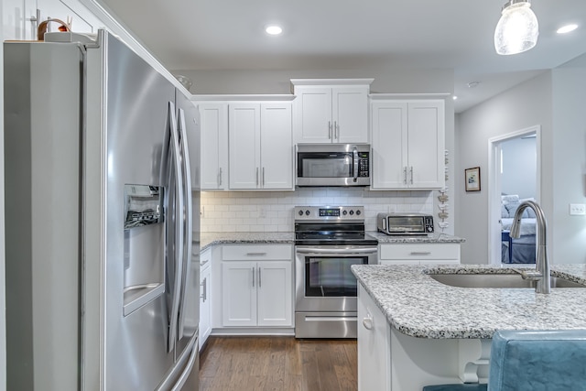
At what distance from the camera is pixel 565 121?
3.49 metres

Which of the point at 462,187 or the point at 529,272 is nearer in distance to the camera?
the point at 529,272

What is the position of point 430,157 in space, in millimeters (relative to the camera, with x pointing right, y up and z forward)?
(1383, 377, 3168)

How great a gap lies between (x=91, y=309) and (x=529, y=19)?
1.99 meters

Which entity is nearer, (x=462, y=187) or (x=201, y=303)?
(x=201, y=303)

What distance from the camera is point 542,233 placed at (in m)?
1.19

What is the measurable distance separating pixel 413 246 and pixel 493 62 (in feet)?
7.34

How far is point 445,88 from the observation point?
350 centimetres

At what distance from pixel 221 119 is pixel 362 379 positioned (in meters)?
2.54

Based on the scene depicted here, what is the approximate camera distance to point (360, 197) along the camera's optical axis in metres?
3.46

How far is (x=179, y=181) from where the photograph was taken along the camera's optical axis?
49.2 inches

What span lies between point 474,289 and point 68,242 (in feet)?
4.55

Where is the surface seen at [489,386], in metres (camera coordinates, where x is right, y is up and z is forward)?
(0.42, -0.41, 0.68)

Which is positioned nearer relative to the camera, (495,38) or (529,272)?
(529,272)

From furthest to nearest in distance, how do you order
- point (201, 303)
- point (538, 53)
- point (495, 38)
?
point (538, 53), point (201, 303), point (495, 38)

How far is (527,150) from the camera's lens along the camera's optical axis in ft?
24.6

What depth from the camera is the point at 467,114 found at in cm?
541

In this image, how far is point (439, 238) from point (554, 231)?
5.43 feet

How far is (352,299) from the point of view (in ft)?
9.32

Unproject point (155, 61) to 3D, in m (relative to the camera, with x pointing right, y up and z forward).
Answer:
(-1.04, 1.01, 2.39)

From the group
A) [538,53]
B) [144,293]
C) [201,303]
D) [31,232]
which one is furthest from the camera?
[538,53]

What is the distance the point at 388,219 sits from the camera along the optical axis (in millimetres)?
3148

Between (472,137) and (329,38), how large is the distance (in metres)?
3.61
